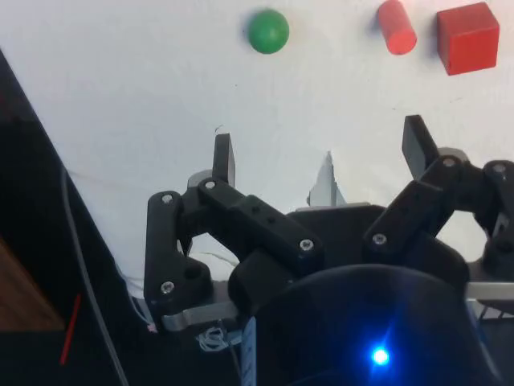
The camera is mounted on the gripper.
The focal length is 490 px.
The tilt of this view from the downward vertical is 47°.
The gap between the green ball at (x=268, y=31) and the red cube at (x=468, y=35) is 15.6cm.
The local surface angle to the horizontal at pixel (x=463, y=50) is 3°.
